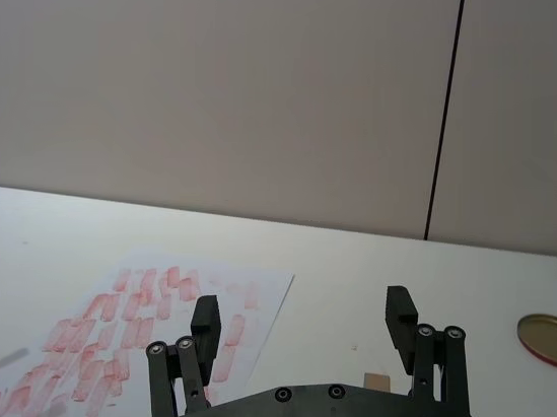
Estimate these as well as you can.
Which is the far one, the spot at pixel (364, 207) or the spot at pixel (501, 350)? -> The spot at pixel (364, 207).
The spot at pixel (293, 108) vs the spot at pixel (486, 83): is the first one farther from the camera? -> Yes.
what's the real distance the spot at pixel (501, 350) to the spot at pixel (542, 261) -> 6.3 in.
How far back from the lens is the spot at pixel (487, 78)? -> 16.0 in.
What is the direct line distance between the spot at pixel (293, 108) and the spot at pixel (499, 206)? -> 10.7 in.
distance from camera to the spot at pixel (499, 206)? -> 18.1 in.
What's the depth to the spot at pixel (542, 261)? -> 17.8 in.
